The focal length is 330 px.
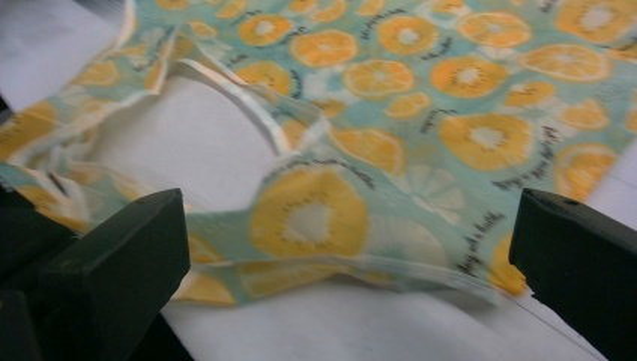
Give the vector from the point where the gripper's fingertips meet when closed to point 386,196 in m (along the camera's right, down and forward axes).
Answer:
(0.020, 0.000, 0.024)

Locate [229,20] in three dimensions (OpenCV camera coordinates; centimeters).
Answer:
(-8.0, -14.3, 29.1)

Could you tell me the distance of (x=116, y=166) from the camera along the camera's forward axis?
0.674 ft

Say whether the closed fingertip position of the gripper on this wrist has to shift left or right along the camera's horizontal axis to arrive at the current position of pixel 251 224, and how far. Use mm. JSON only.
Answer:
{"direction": "left", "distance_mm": 33}

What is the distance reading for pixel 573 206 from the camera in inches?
3.04

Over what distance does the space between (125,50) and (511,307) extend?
0.31m

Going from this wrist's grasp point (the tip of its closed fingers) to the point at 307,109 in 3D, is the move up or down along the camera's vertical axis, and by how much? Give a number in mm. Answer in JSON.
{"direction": "up", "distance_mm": 51}

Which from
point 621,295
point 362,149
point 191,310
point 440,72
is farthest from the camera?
point 440,72

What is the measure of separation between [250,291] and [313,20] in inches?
8.82

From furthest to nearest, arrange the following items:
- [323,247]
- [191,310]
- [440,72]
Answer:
1. [440,72]
2. [191,310]
3. [323,247]

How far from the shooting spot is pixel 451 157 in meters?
0.17

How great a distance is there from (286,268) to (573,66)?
21.0cm

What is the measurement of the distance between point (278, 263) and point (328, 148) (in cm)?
5.8

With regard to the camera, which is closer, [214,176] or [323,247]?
[323,247]

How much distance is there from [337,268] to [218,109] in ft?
0.47

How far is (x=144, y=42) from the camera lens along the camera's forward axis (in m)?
0.27

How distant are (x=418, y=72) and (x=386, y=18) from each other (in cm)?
7.2

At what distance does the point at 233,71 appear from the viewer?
9.36 inches

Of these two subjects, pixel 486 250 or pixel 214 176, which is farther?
pixel 214 176

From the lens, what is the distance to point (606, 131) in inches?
6.70

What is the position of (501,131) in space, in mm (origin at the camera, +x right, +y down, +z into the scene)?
(97, -26, 173)

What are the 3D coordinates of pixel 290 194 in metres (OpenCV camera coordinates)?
(-0.010, 0.006, 0.124)

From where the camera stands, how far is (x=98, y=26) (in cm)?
31.4

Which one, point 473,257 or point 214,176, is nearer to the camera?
point 473,257

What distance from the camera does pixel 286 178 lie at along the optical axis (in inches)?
5.04

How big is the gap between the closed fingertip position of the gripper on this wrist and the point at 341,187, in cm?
2.1

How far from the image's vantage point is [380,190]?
0.14 metres
